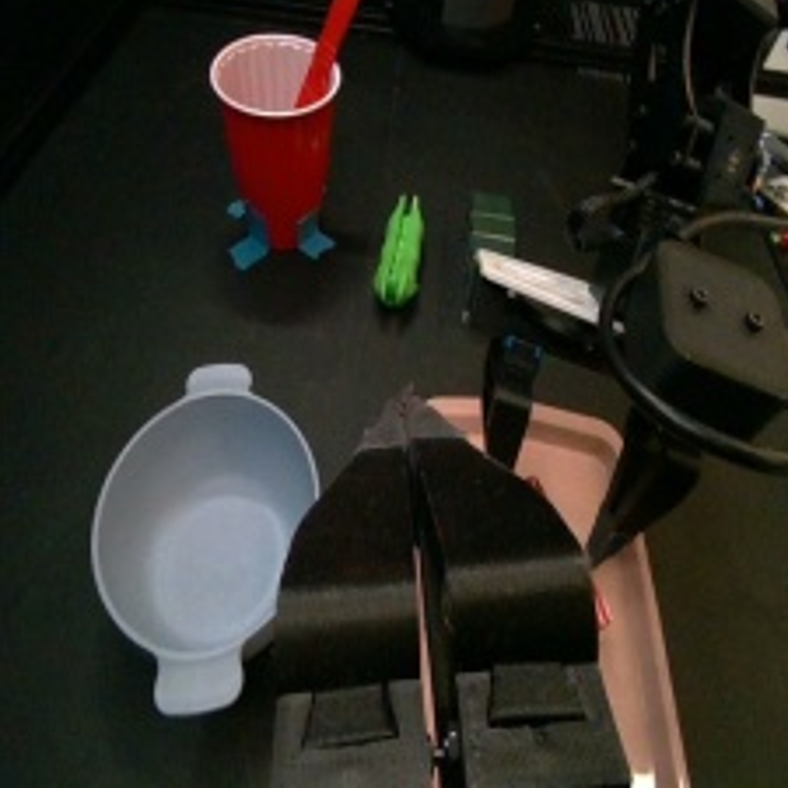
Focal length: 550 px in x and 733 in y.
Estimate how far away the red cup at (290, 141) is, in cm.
43.8
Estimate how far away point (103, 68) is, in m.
0.627
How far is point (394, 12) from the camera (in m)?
0.727
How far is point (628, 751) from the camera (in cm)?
6.4
